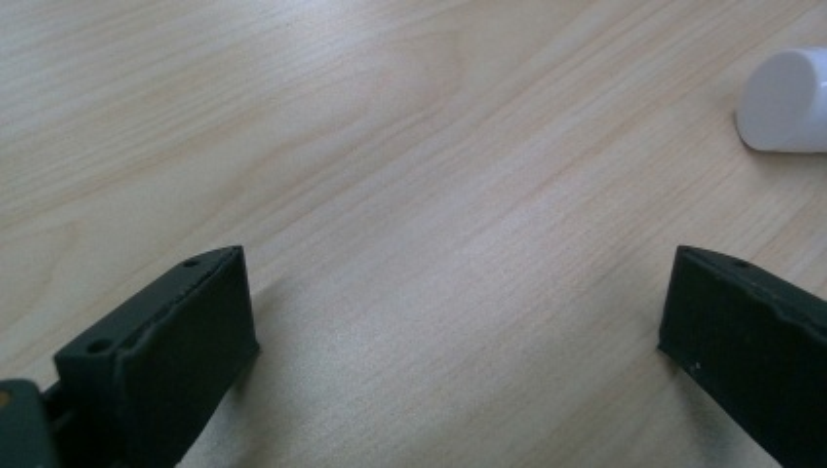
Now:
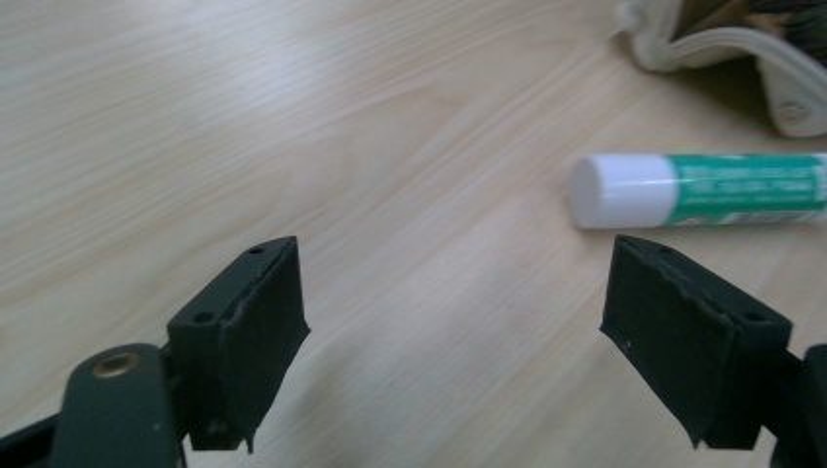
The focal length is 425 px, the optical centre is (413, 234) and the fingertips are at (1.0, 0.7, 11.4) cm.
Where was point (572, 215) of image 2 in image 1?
[741, 135]
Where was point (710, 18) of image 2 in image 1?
out of view
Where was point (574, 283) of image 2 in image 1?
[749, 218]
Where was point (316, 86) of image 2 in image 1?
out of view
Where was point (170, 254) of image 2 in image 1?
[252, 154]
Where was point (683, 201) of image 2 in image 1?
out of view
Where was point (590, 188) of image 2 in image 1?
[790, 92]
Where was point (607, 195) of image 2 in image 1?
[820, 100]
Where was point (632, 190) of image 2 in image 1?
out of view
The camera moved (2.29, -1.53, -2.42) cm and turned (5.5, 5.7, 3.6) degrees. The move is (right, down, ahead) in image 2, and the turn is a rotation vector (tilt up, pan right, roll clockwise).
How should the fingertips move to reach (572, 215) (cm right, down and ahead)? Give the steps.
Match in image 1: (741, 135)
Lens distortion: small
Corrected for the turn = (741, 135) rotated by (-5.5, -5.7, -3.6) degrees = (668, 165)
Disparity in x = 668 - 572 = 96 px
Pixels from centre = 668 - 413 = 255 px
Depth = (focal length · move right - pixels from centre · move ahead) / disparity = (425 · 2.29 - 255 · (-2.42)) / 96 = (973.25 - (-617.1)) / 96 = 1590.35 / 96 = 16.6 cm
Right of the camera = (x - centre x) · depth / focal length = (572 - 413) · 16.6 / 425 = 6.2 cm
Down from the camera = (y - centre y) · depth / focal length = (215 - 234) · 16.6 / 425 = -0.7 cm
Offset = (right, down, depth) - fingertips = (6.2, -0.7, 16.6) - (1.0, 0.7, 11.4) = (5.2, -1.4, 5.2) cm
Between the fingers? no
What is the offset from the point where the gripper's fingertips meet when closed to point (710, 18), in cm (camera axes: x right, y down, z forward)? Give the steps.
Match in image 1: out of view, so can't triangulate
Depth ≈ 17.5 cm
Right of the camera ≈ 12.4 cm
Down from the camera ≈ -9.0 cm
Offset = (right, down, depth) - fingertips = (12.4, -9.0, 17.5) - (1.0, 0.7, 11.4) = (11.4, -9.7, 6.1) cm
Between the fingers? no
